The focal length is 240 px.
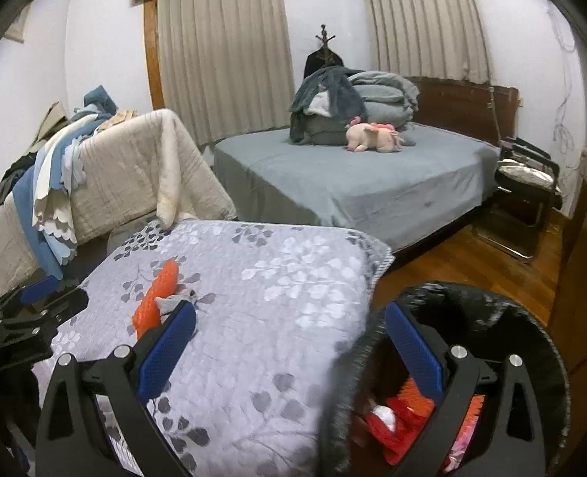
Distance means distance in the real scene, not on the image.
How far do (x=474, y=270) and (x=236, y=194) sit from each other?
1.500 metres

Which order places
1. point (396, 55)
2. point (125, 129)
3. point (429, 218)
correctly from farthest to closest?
point (396, 55)
point (429, 218)
point (125, 129)

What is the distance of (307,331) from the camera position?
266 mm

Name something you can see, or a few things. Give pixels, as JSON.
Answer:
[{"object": "black-lined bin", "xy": [521, 321]}]

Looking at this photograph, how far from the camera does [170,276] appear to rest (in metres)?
0.312

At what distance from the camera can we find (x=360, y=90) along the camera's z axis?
1.195 m

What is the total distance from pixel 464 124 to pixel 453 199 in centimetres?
132.9

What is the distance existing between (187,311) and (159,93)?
2.643 m

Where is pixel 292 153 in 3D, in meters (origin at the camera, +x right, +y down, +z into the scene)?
(-0.006, -0.459, 1.221)

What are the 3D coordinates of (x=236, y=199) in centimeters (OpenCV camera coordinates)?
(-38.3, -26.6, 155.5)

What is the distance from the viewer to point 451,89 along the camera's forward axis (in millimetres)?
1558

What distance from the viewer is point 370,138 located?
1100mm

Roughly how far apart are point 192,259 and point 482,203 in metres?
1.657

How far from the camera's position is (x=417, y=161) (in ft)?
3.149

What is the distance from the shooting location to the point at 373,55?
2144 mm

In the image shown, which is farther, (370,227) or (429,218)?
(429,218)

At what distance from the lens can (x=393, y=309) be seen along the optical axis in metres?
0.102

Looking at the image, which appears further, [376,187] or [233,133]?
[233,133]
